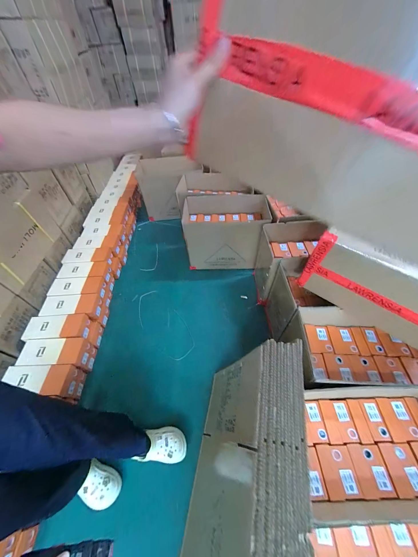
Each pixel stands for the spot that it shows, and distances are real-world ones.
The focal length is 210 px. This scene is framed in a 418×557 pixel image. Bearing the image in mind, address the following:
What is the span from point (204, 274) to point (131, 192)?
3.389 ft

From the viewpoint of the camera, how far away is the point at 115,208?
5.531 feet

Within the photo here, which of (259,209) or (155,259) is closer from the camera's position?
(259,209)

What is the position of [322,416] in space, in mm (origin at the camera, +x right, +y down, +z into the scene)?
(389, 474, 702)

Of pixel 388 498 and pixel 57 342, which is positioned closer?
pixel 388 498

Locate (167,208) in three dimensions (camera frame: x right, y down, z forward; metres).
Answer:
(-0.367, -0.612, 1.800)

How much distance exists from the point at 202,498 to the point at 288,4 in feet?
4.424

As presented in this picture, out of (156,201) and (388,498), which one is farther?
(156,201)

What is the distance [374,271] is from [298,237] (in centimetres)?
43.7

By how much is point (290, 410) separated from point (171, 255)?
4.261 feet

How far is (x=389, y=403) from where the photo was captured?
73.2cm

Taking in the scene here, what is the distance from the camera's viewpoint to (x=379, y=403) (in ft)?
2.405

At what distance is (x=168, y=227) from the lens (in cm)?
181.6

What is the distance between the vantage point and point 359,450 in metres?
0.653

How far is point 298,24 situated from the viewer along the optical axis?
1.027ft

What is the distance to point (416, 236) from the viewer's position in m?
1.051

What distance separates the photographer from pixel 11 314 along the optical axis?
104.6 centimetres

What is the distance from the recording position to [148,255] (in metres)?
1.674

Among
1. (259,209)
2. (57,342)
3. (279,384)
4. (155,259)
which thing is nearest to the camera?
(279,384)

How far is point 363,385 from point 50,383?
119.9 cm

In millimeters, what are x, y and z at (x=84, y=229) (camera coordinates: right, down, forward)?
(-935, -367, 1539)

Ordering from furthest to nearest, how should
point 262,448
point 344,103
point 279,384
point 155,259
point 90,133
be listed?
point 155,259 → point 279,384 → point 262,448 → point 90,133 → point 344,103

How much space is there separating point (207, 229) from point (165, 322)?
64.6cm
